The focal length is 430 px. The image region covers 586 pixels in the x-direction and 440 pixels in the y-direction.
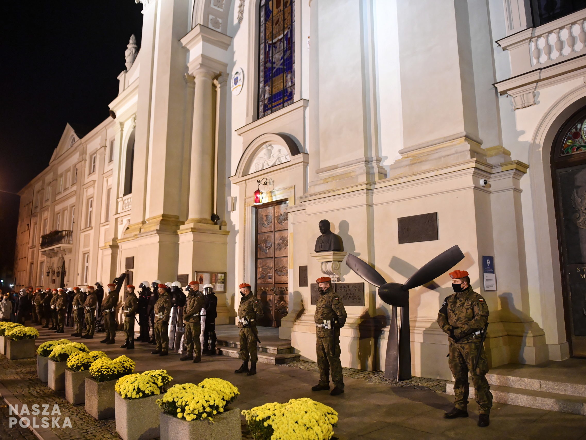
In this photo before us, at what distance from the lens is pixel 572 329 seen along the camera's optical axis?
8023mm

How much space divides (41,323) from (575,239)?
81.7 feet

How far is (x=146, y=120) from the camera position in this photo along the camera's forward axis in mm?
19859

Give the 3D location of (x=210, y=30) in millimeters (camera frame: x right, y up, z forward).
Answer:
(-3322, 7630, 17500)

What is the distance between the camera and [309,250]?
34.5 ft

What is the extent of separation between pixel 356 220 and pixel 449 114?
2890 mm

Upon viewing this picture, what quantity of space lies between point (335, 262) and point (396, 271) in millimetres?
1486

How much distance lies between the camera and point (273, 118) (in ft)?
48.7

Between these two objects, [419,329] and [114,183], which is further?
[114,183]

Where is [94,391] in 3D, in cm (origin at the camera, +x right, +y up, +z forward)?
(-286, -246, 625)

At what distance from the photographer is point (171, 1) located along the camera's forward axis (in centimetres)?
1925

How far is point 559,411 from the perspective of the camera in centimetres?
563

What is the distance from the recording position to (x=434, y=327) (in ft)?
25.9

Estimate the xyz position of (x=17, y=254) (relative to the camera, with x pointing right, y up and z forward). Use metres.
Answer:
(-33.20, -4.15, 52.46)

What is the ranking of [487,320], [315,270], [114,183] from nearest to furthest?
[487,320]
[315,270]
[114,183]

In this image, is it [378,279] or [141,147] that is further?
[141,147]

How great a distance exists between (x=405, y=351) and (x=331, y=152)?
16.8 feet

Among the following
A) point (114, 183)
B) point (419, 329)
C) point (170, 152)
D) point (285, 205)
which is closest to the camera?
point (419, 329)

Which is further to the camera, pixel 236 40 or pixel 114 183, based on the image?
pixel 114 183

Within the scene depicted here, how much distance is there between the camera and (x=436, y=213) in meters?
8.27

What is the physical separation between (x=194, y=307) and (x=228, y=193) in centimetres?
691

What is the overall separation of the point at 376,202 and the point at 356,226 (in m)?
0.67

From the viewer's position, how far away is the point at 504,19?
8.94 m
